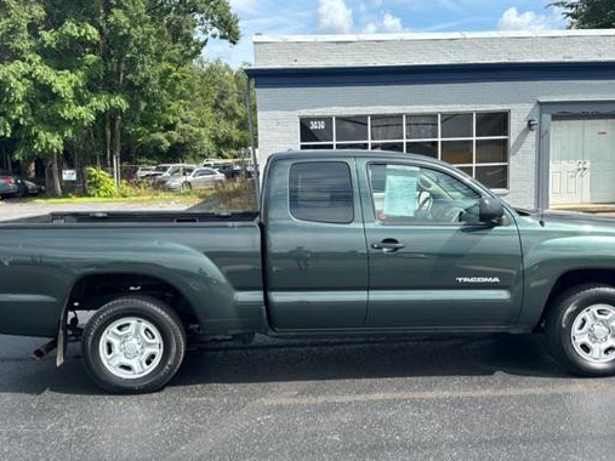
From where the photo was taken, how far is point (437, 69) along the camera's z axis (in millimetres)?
15444

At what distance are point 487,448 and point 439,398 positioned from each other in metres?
0.76

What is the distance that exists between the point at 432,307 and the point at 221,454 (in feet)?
6.11

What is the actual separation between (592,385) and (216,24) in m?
27.1

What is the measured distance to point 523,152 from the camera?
15.9 metres

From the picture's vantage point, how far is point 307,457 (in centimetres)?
339

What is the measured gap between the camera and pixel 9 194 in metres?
27.4

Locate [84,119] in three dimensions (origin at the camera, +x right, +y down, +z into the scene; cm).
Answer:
(-893, -445, 2295)

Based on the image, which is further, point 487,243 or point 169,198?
point 169,198

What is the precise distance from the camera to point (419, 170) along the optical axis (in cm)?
448

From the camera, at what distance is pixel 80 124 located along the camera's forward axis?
23.4 meters

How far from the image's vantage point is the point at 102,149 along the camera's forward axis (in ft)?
94.3

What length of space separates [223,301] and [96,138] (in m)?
26.6

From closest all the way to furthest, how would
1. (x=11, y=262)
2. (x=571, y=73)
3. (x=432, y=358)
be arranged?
(x=11, y=262)
(x=432, y=358)
(x=571, y=73)

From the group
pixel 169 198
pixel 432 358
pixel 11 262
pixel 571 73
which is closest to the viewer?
pixel 11 262

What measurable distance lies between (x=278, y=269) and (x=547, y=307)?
2.19m

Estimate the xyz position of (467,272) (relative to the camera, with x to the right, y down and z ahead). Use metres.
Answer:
(1.22, 0.32, 4.28)

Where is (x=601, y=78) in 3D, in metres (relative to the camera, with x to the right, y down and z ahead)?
(8.18, -4.24, 15.47)

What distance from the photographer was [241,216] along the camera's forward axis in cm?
570

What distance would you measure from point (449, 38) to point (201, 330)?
13.4m

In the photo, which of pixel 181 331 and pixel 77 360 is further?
pixel 77 360

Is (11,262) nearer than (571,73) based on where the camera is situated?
Yes

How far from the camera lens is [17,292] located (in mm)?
4282
